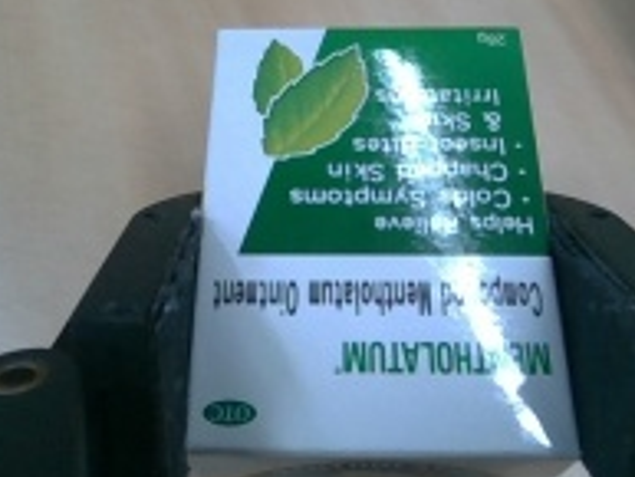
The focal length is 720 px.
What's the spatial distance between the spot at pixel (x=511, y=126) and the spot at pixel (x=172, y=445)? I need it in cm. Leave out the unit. 5.4
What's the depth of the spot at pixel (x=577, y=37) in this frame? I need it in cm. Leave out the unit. 16.0
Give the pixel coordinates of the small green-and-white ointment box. (x=373, y=291)
